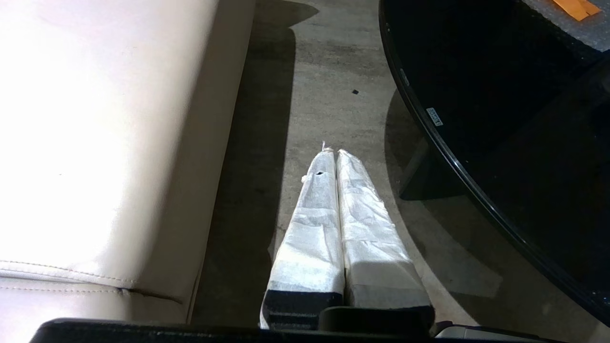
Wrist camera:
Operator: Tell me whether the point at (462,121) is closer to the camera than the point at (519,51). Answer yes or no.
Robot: Yes
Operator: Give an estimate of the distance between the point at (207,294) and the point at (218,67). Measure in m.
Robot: 0.458
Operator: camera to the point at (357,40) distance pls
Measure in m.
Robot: 1.059
